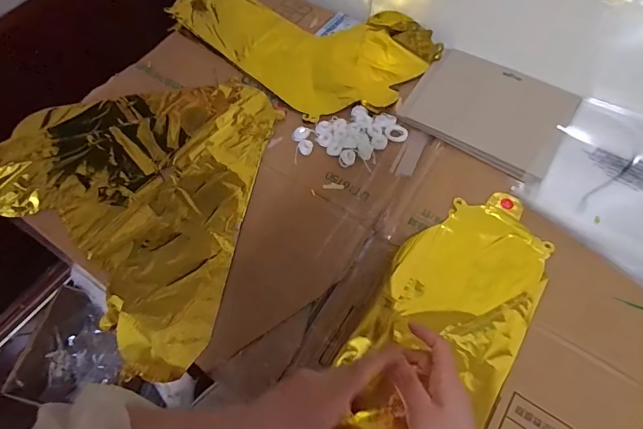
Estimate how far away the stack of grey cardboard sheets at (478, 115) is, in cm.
58.2
